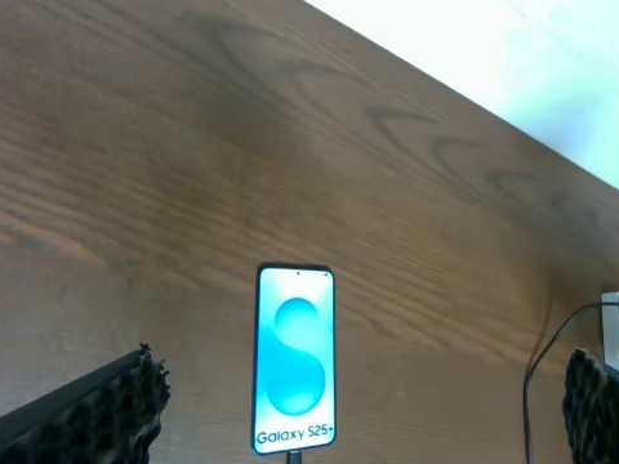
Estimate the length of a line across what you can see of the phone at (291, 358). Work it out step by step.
Physical size ≈ 7.4 cm
Opposite edges: (254, 358), (334, 358)
Size in the image = 334 − 254 = 80 px
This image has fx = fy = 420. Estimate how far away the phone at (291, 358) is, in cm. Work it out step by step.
Depth = focal length × physical size / size in the image = 420 × 7.4 / 80 = 38.9 cm
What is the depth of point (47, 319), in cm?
29.6
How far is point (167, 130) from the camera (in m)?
0.370
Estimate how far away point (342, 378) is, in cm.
40.0
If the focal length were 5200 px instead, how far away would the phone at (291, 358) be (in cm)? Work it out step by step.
Depth = focal length × physical size / size in the image = 5200 × 7.4 / 80 = 481.0 cm
